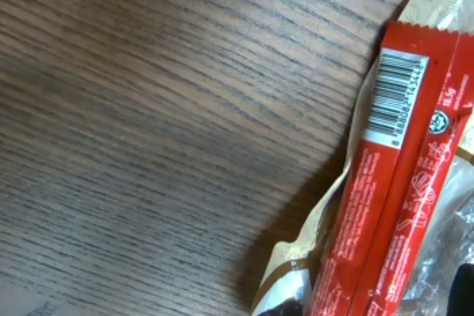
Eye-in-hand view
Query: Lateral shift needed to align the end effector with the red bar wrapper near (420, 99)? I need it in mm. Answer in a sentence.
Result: The arm's lateral step to align the jaws with the red bar wrapper near (420, 99) is 71 millimeters to the right.
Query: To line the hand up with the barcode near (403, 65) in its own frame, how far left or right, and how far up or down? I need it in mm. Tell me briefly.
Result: It's 66 millimeters to the right and 27 millimeters up.
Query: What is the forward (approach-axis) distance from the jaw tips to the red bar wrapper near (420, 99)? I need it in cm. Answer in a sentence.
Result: The along-axis distance from the fingertips to the red bar wrapper near (420, 99) works out to 6.5 centimeters.
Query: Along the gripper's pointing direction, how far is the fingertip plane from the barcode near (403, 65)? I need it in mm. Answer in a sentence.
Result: Ignoring sideways offset, the barcode near (403, 65) is ahead of the fingertips along the gripper's axis by 74 millimeters.
